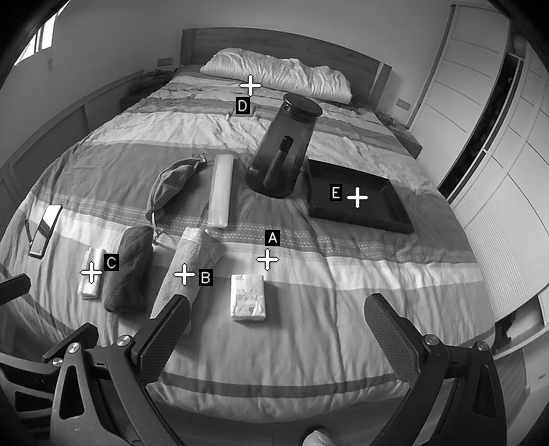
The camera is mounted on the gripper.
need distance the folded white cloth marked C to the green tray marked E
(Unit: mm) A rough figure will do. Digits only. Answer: 705
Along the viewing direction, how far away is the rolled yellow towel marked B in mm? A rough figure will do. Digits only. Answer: 329
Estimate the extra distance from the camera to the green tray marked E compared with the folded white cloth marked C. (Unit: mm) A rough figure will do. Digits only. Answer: 309
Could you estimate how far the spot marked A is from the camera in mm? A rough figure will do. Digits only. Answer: 415
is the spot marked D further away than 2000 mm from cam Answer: No
